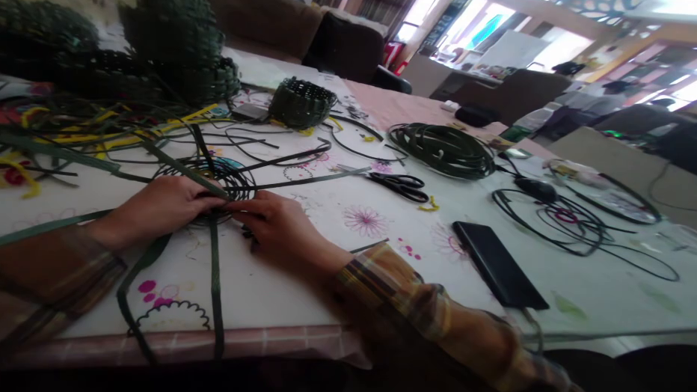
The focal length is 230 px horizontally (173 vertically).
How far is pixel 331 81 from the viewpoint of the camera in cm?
95.6

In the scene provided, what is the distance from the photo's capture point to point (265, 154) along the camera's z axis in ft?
1.400

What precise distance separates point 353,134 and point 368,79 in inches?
51.20

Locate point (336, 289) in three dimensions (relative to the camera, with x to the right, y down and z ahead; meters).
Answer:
(-0.015, 0.123, 0.255)

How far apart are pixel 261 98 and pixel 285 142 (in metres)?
0.279

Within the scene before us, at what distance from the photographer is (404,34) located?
4.816 metres

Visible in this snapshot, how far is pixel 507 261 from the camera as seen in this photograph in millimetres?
473

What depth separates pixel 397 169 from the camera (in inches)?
22.48

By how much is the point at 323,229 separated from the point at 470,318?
0.189 m

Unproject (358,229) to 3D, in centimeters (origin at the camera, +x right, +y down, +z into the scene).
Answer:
(1.1, 6.7, 38.2)

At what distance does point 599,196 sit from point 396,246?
904mm

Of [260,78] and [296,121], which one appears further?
[260,78]

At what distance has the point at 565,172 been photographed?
1020 mm

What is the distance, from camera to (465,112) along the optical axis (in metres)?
1.130

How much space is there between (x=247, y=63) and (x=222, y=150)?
0.608 meters

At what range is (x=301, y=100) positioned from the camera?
1.535 feet

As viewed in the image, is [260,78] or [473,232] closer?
[473,232]

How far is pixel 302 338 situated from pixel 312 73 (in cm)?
114.2

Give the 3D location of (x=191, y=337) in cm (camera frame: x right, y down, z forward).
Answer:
(-14.2, 17.0, 20.3)

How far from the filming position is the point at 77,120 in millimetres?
265
